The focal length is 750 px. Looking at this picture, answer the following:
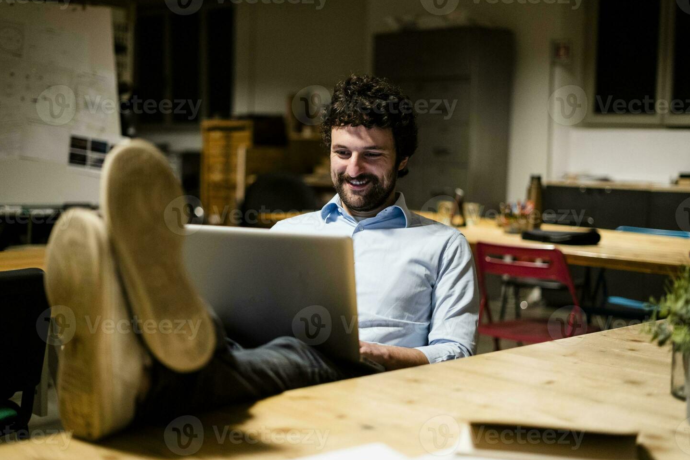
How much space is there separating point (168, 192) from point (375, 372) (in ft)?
2.20

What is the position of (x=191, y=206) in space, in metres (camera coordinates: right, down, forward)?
(-1.37, -0.21, 6.67)

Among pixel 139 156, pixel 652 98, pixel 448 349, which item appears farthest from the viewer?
pixel 652 98

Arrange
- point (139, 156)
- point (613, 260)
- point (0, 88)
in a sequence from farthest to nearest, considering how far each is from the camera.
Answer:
1. point (0, 88)
2. point (613, 260)
3. point (139, 156)

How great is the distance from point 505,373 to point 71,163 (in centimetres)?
329

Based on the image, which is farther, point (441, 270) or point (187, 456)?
point (441, 270)

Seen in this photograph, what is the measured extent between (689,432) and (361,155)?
43.4 inches

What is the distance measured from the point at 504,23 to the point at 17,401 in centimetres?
564

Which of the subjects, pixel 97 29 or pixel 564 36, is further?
pixel 564 36

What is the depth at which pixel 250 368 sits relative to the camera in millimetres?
1167

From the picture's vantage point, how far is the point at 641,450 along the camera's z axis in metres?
0.98

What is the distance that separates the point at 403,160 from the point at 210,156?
6.60 meters

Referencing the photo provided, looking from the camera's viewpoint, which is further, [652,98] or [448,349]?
[652,98]

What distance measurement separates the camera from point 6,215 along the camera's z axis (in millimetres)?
3797

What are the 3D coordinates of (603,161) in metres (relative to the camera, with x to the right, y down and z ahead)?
(2.28, -0.60, 6.61)

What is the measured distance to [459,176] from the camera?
22.4ft

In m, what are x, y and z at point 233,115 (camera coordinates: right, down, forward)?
(-1.42, -1.45, 9.47)

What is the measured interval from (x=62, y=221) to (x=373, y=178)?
1090 millimetres

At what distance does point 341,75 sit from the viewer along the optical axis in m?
8.77

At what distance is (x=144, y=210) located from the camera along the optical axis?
3.02 ft

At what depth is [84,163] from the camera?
407cm

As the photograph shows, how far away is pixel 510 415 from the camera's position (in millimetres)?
1092

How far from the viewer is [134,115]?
36.8 feet
